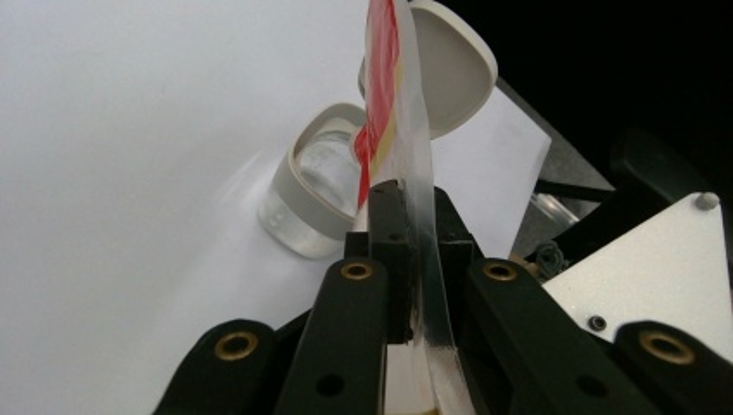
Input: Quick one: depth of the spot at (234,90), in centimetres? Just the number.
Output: 32.7
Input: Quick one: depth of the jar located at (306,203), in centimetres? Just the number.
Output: 22.2
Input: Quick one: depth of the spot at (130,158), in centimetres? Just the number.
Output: 27.3
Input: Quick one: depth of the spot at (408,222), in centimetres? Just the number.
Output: 9.5
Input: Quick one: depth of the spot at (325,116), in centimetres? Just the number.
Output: 23.9
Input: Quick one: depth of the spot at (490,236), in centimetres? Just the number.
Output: 39.6
